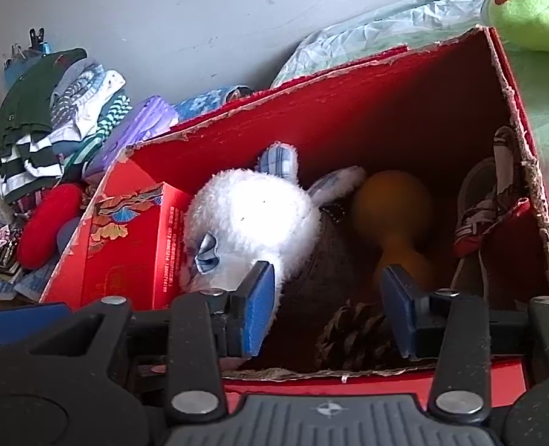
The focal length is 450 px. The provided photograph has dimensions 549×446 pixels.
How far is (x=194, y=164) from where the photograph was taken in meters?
0.349

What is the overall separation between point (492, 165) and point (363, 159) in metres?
0.088

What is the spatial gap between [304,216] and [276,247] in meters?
0.026

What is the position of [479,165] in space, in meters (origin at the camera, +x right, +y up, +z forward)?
(0.137, 0.037, 0.279)

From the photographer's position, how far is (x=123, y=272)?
0.277 metres

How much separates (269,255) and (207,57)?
0.636 meters

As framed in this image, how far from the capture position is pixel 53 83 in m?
0.677

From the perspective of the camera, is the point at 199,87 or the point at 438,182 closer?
the point at 438,182

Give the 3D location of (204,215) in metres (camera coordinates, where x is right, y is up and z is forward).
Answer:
(-0.038, 0.004, 0.244)

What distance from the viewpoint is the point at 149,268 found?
0.264 meters

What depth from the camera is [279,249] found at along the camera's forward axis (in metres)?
0.236

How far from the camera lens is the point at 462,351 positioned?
2.80 inches

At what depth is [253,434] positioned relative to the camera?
5.5 centimetres

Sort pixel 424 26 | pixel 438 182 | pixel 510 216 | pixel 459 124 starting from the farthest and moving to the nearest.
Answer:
pixel 424 26 > pixel 438 182 > pixel 459 124 > pixel 510 216

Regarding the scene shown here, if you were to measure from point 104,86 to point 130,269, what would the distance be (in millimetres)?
589

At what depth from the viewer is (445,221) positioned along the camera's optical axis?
0.934 ft

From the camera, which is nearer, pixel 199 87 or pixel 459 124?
pixel 459 124

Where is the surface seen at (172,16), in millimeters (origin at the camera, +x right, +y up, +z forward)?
(-188, 356, 723)

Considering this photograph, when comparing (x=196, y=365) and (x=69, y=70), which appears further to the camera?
(x=69, y=70)

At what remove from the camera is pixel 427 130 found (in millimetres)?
274

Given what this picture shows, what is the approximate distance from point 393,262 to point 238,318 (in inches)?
6.97

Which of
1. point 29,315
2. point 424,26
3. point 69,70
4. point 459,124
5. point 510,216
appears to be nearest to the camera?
point 510,216

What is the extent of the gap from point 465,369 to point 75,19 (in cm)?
96.6
